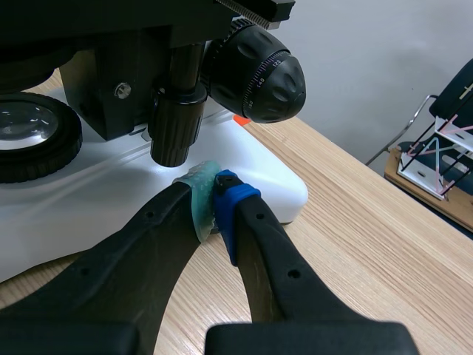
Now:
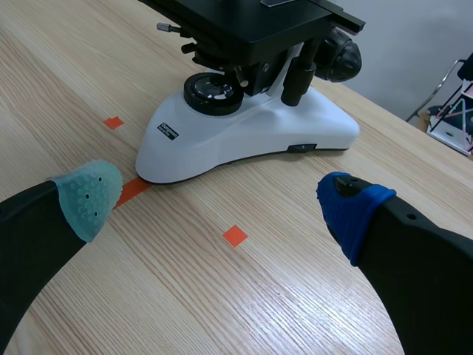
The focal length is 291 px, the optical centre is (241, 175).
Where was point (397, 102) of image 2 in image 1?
[368, 135]
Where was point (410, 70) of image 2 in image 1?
[381, 102]
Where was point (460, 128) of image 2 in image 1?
[433, 168]
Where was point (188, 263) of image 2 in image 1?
out of view
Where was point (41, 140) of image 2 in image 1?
out of view
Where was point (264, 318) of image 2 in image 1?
out of view
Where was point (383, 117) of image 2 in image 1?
[347, 167]
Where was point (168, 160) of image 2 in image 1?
out of view
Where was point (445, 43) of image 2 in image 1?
[416, 76]
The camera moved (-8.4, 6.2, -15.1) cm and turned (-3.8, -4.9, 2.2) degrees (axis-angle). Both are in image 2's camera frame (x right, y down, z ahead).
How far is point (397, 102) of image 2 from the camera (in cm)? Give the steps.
Same point in image 1: (368, 135)
Lens distortion: small
Without the rotation = (368, 135) rotated by (3.8, 4.9, -2.2) degrees = (399, 107)
Shift in y = 107 - 102 = 5 px, too small to triangulate
Estimated depth: about 136.1 cm
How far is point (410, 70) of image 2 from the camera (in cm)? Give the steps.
Same point in image 1: (381, 102)
Lens distortion: small
Without the rotation = (381, 102) rotated by (3.8, 4.9, -2.2) degrees = (413, 71)
Shift in x = 413 - 410 = 3 px, too small to triangulate
Estimated depth: about 125.2 cm
